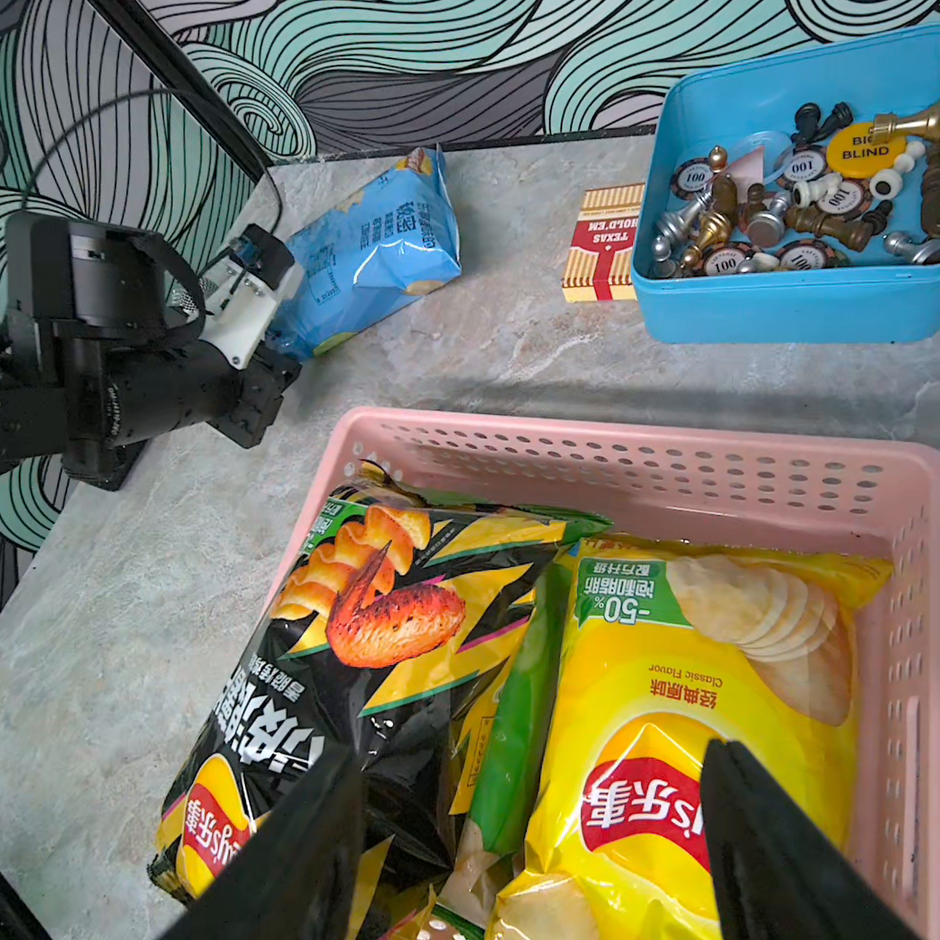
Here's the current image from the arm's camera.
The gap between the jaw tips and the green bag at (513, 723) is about 184 millimetres.
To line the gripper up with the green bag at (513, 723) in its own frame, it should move 5 millimetres to the left and 137 millimetres down.
